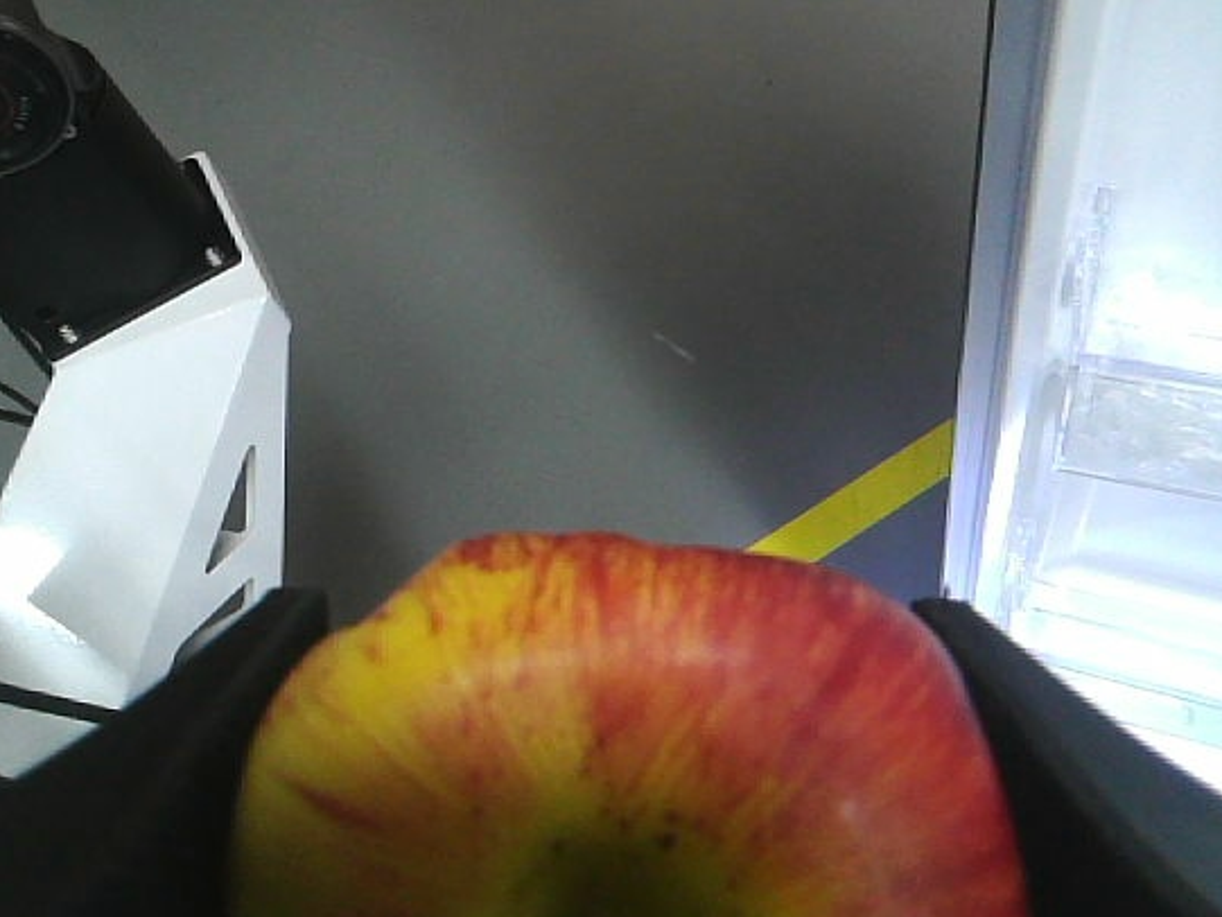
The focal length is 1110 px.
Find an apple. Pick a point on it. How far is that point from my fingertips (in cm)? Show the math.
Where the fingertips would meet: at (629, 670), depth ~ 12.0 cm
Apple: at (599, 753), depth ~ 8.3 cm
Forward = object depth - fingertip depth = 8.3 - 12.0 = -3.7 cm
Right of the fingertips ~ -0.2 cm
Down from the fingertips ~ -0.3 cm
Distance = sqrt(forward**2 + right**2 + down**2) = sqrt((-3.7)**2 + (-0.2)**2 + (-0.3)**2) = 3.7 cm
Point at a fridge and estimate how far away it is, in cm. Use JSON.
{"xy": [1153, 477], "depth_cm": 48.4}
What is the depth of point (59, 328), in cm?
47.8
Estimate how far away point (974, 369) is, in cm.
50.3
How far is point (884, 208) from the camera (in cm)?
141.3
